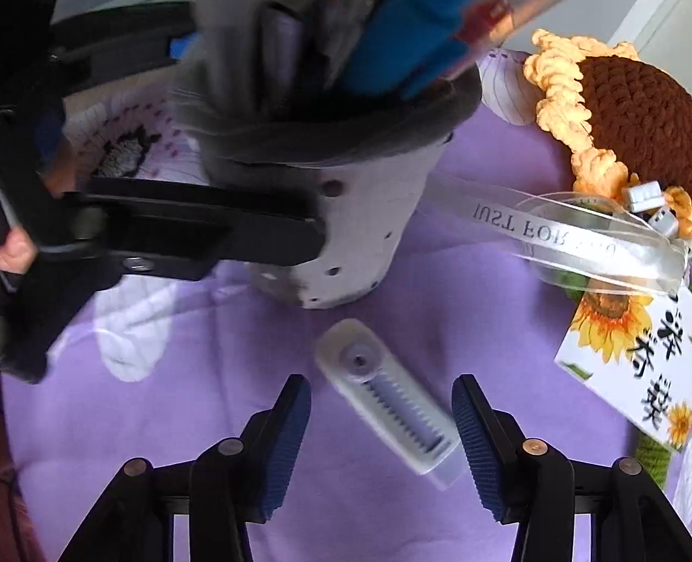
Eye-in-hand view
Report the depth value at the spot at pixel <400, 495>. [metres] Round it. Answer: 0.12 metres.
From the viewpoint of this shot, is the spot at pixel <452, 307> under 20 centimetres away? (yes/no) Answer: Yes.
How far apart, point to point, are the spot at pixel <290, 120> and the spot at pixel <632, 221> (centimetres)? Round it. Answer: 14 centimetres.
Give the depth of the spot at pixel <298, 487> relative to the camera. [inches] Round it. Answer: 5 inches.
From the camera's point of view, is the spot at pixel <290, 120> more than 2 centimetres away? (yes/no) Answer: Yes.
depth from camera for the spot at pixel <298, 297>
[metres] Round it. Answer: 0.13 metres.
